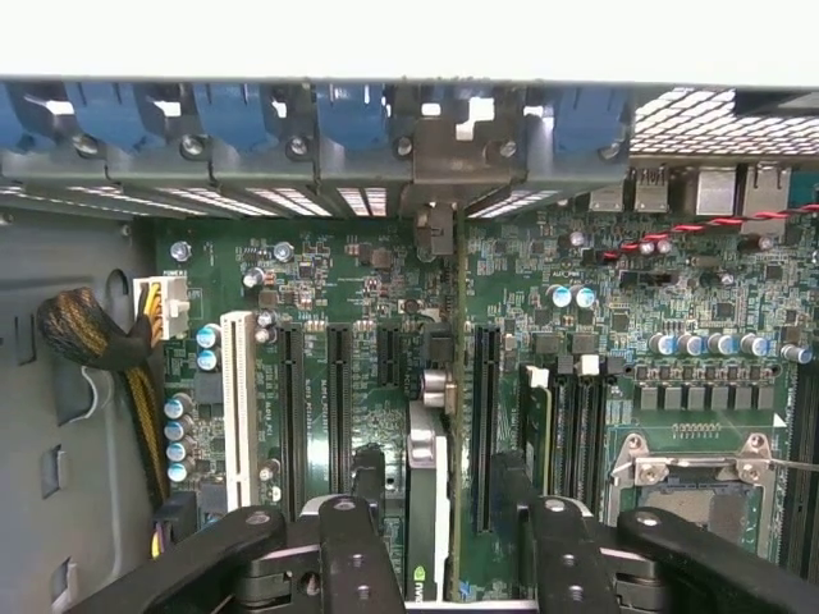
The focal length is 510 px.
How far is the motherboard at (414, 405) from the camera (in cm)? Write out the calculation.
Physical size ≈ 27.1 cm
Endpoints: (166, 417), (795, 389)
Size in pixels = √((795 − 166)² + (417 − 389)²) = 630 px
Distance from the camera = focal length × physical size ÷ size in pixels = 510 × 27.1 ÷ 630 = 21.9 cm
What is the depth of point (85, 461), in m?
0.170
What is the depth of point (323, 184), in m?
0.107
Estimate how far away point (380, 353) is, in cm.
20.7
